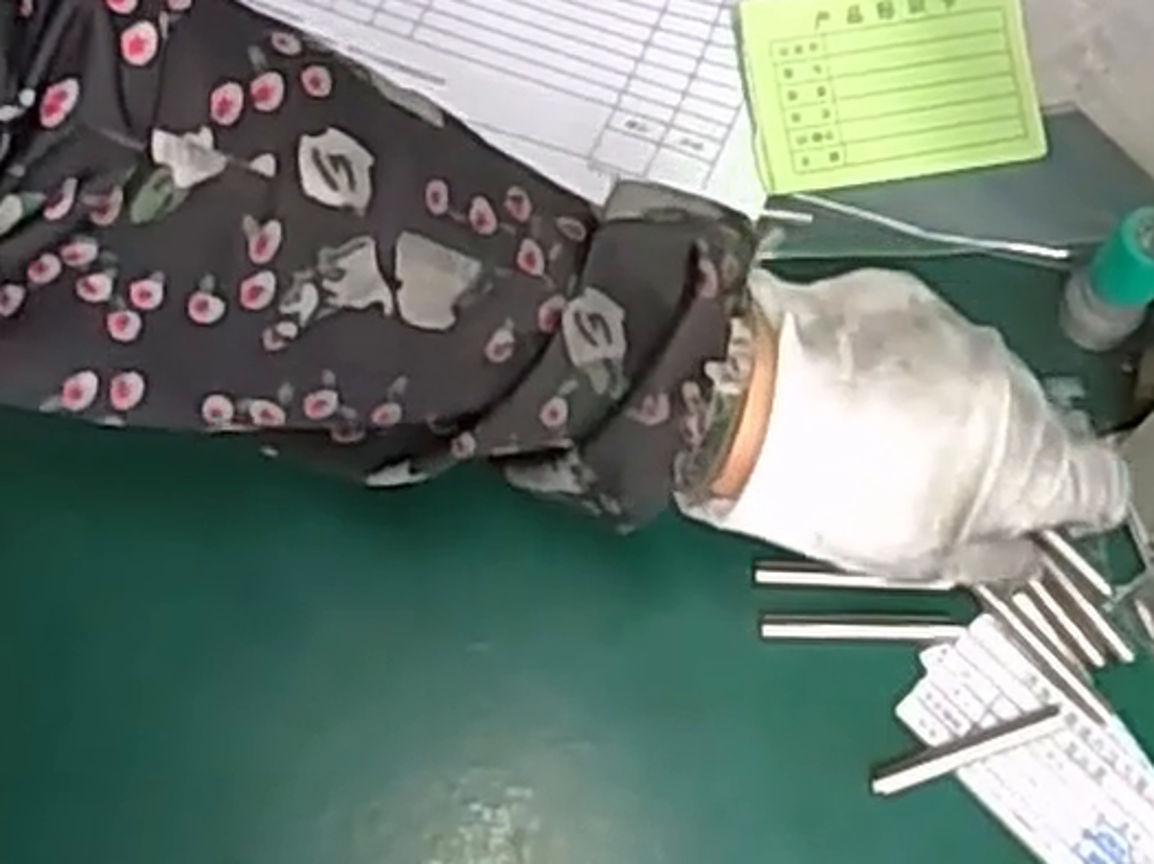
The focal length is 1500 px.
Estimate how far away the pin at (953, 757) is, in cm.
42.1
